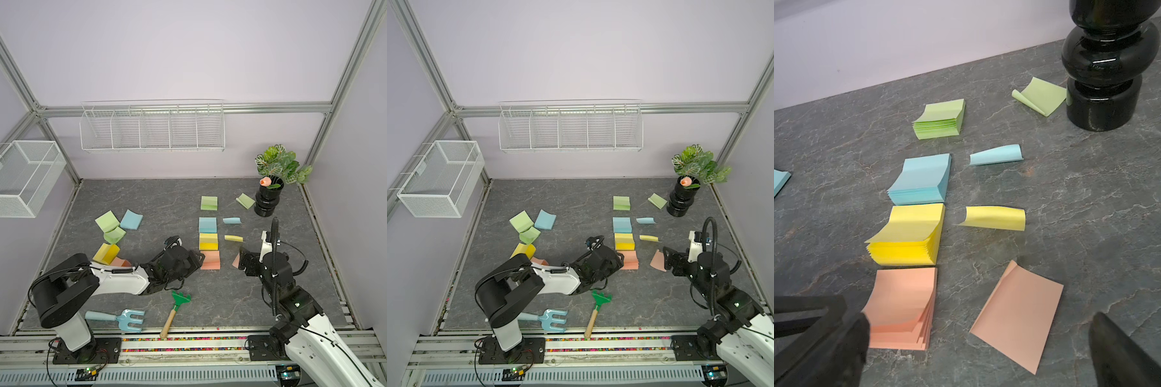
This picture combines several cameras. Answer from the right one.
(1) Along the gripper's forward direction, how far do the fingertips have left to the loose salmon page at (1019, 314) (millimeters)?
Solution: 104
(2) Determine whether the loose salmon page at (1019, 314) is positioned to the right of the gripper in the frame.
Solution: Yes
